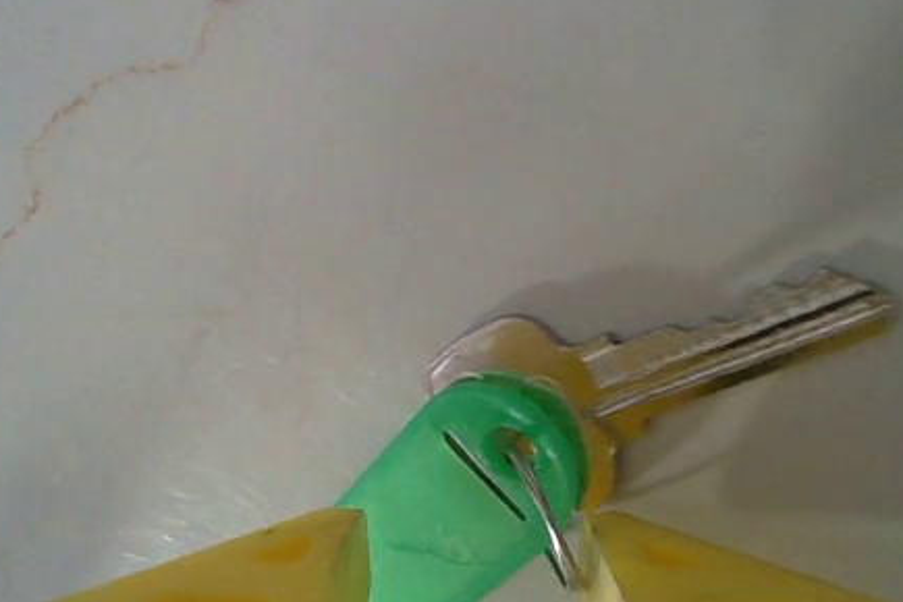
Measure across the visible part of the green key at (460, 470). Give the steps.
Real size ≈ 2.6 cm
Edges: (441, 393), (491, 590)
Apparent size = sqrt((491 - 441)^2 + (590 - 393)^2) = 203 px
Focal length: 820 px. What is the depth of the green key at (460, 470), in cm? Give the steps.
Distance = focal length * real size / apparent size = 820 * 2.6 / 203 = 10.5 cm
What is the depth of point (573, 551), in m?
0.098
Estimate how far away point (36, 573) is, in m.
0.157
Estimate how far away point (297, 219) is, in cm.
10.6
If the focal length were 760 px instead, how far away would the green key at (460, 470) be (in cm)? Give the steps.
Distance = focal length * real size / apparent size = 760 * 2.6 / 203 = 9.7 cm
